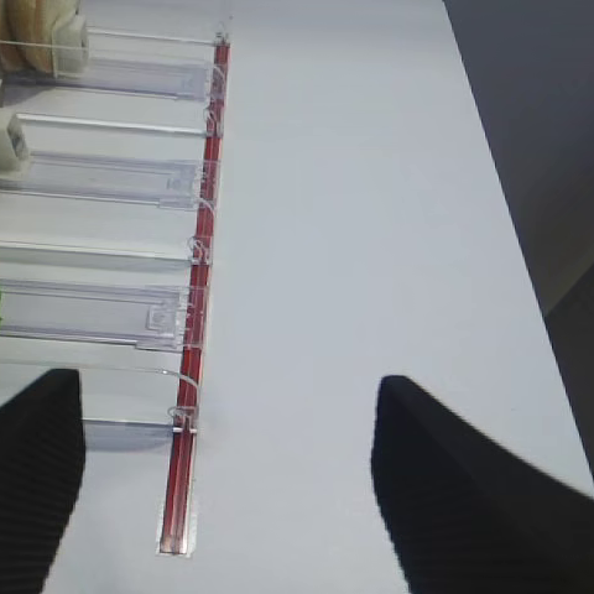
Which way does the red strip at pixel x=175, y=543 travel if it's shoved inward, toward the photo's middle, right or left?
Right.

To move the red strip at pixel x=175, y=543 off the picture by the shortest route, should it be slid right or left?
Left.

